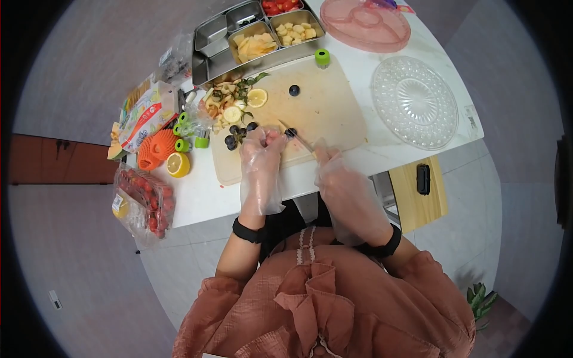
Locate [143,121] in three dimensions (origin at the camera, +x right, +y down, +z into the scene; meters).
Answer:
(-0.382, -0.160, 0.351)

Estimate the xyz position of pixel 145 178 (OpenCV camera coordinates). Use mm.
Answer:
(-368, -9, 365)

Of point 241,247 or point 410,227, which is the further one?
point 410,227

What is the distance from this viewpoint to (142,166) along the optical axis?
37.4 centimetres

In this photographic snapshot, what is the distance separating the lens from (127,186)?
34.9 centimetres

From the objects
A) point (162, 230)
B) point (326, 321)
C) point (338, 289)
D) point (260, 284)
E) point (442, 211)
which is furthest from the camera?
point (442, 211)

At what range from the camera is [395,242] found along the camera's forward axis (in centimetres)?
27.2

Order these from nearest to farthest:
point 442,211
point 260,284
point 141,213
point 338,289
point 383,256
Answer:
1. point 338,289
2. point 260,284
3. point 383,256
4. point 141,213
5. point 442,211

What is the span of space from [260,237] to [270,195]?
95 mm

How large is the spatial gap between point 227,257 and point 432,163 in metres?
0.748

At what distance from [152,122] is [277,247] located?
1.540 feet

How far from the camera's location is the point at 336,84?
344mm

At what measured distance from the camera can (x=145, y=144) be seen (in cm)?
37.1

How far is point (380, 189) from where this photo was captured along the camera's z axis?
929mm

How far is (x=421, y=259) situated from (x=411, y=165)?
1.482 ft

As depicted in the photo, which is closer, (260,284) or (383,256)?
(260,284)

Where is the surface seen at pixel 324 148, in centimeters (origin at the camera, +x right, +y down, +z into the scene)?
(6.3, -6.0, 31.6)

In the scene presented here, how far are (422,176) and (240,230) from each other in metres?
0.646

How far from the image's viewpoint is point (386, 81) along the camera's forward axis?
1.042ft

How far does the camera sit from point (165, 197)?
40.1 cm

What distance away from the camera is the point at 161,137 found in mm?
352

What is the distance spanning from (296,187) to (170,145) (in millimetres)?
314
